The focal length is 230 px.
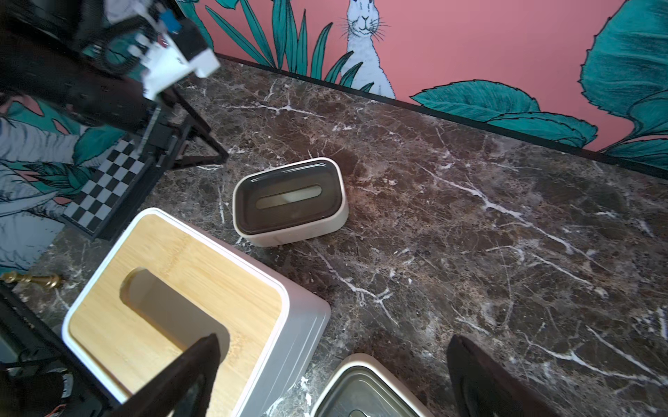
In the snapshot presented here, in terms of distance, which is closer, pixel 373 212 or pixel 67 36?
pixel 67 36

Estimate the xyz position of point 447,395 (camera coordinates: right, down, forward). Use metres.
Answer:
(0.169, 0.244, 0.337)

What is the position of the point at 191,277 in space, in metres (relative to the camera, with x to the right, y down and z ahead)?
(-0.117, 0.050, 0.197)

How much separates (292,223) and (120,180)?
1.409 feet

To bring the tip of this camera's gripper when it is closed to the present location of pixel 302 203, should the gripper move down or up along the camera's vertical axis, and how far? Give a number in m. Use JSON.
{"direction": "up", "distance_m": 0.069}

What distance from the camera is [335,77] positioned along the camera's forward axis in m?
0.562

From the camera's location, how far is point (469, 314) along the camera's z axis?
368 mm

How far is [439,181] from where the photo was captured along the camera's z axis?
44.8cm

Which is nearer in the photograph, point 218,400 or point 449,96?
point 218,400

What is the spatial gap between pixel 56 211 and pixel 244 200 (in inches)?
20.71

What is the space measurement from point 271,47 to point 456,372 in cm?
69.1

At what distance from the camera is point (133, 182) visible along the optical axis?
1.677ft

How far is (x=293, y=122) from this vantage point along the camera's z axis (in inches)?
21.72

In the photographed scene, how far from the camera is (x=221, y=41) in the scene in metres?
0.651

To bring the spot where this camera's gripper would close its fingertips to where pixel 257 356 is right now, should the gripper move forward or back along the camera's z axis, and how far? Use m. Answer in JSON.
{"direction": "forward", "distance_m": 0.075}

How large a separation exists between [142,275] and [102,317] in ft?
0.133

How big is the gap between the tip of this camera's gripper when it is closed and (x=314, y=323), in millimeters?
205

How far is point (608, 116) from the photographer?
14.64 inches

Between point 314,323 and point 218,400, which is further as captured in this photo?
point 314,323

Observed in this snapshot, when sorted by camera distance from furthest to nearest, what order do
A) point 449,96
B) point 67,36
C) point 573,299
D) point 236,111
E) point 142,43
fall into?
point 236,111 > point 449,96 > point 573,299 > point 142,43 > point 67,36

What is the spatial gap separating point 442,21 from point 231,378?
0.512 m

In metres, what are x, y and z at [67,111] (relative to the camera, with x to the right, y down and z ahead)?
(-0.252, -0.092, 0.224)

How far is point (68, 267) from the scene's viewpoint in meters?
0.504

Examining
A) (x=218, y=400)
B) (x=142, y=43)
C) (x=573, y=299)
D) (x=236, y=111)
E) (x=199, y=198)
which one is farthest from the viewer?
(x=236, y=111)

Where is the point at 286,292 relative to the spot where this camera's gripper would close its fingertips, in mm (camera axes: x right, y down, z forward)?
(-35, 6, 85)

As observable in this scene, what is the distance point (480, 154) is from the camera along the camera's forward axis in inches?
17.93

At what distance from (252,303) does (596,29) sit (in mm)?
510
